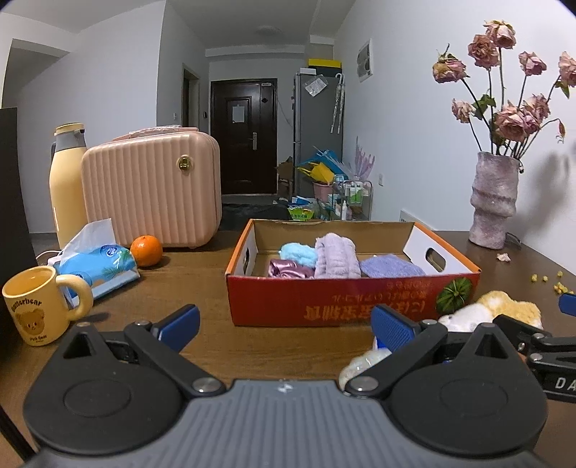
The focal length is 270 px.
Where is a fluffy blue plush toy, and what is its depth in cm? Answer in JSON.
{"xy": [305, 255], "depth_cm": 40.1}
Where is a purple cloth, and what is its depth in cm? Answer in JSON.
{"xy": [292, 270], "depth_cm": 31.8}
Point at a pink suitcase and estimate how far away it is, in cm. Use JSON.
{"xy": [157, 182], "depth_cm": 46.9}
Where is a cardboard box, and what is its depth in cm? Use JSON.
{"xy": [261, 301], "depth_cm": 29.8}
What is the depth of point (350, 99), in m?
2.483
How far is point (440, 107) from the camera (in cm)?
102.7
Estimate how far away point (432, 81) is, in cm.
104.2
